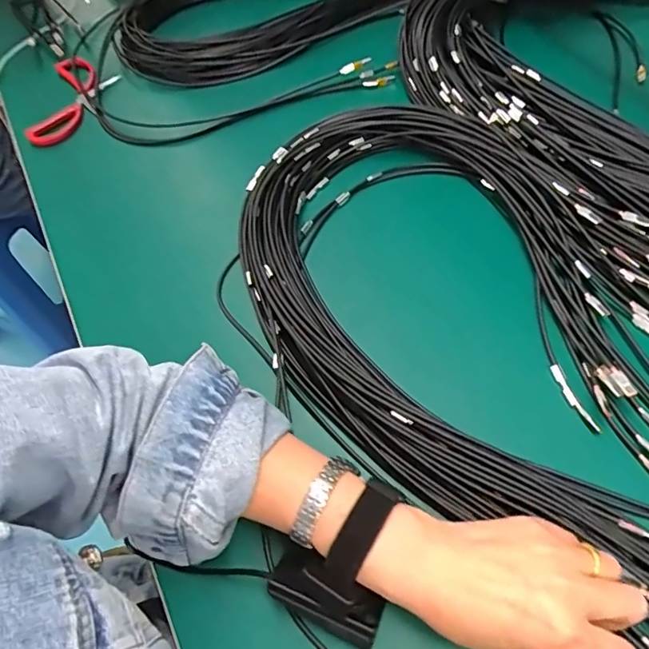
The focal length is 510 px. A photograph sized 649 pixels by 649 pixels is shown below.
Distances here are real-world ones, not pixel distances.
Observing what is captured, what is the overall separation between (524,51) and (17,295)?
103.9 cm

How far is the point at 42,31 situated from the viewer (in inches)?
29.04

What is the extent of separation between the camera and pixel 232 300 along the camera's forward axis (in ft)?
1.711

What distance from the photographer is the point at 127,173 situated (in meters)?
0.673

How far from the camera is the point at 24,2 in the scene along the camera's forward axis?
84.0 centimetres

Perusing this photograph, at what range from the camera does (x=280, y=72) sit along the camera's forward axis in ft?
2.219

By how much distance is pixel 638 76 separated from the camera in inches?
22.76

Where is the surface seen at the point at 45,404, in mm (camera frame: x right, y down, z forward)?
(-150, 43, 273)

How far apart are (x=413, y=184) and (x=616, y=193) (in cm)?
18.6

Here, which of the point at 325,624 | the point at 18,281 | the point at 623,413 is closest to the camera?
the point at 325,624

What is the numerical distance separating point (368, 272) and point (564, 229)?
0.653 ft

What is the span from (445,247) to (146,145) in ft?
1.221

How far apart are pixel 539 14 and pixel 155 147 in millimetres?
515

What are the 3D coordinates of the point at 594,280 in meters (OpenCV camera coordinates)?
(0.228, -0.037, 0.431)

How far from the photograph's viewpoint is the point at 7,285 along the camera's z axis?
1.054m

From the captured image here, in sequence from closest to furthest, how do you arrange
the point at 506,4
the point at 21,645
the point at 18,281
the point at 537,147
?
the point at 21,645
the point at 537,147
the point at 506,4
the point at 18,281

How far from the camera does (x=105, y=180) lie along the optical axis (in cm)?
69.2

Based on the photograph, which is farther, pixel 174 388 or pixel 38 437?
pixel 174 388

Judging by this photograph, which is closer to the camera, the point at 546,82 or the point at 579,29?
the point at 546,82

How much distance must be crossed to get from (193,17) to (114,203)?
31.0cm

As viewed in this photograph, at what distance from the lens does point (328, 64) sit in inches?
27.49

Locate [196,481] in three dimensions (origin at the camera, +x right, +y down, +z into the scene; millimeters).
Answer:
(-75, 91, 297)

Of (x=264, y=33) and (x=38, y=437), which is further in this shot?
(x=264, y=33)
